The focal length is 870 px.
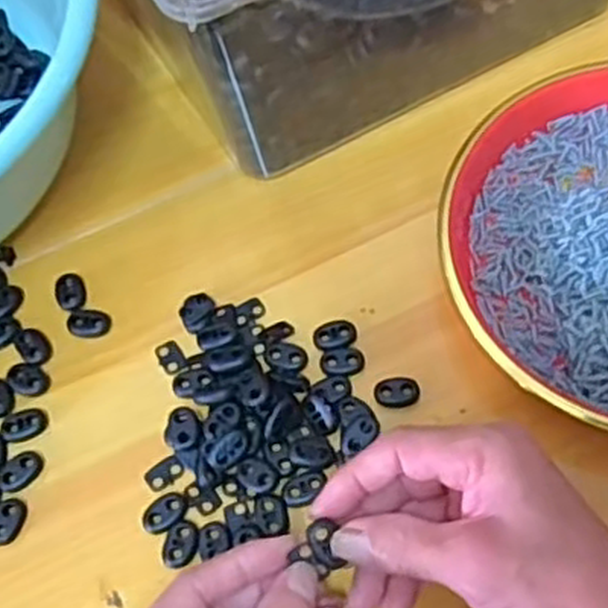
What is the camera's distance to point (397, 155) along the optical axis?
0.488 metres

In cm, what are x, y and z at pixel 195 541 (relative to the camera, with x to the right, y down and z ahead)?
(-4.9, 10.8, 39.2)

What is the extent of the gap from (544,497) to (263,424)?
0.143m

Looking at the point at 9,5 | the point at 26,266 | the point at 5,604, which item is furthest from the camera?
the point at 9,5

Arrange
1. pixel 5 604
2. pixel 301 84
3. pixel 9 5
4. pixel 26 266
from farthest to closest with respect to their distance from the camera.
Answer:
1. pixel 9 5
2. pixel 26 266
3. pixel 301 84
4. pixel 5 604

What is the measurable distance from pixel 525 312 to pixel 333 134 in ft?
0.473

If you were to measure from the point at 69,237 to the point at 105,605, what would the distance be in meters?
0.197

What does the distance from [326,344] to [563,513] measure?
0.158 metres

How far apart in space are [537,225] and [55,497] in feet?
0.902

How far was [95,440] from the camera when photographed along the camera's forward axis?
422 mm

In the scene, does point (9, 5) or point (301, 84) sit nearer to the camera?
point (301, 84)

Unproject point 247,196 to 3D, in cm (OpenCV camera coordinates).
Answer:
(-3.0, -5.8, 48.5)

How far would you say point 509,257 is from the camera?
44.3cm

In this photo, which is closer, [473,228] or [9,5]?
[473,228]

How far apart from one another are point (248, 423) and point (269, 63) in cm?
16.6

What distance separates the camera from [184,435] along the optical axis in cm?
40.9

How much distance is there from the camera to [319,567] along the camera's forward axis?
34.9 cm

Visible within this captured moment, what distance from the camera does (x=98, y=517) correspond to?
0.405 meters

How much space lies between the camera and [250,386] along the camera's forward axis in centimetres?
41.2

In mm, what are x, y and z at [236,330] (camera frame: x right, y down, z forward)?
(-34, 14, 443)

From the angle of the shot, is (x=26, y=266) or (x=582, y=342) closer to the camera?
(x=582, y=342)

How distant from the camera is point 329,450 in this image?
1.320 feet

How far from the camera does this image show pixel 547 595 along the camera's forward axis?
0.303 meters
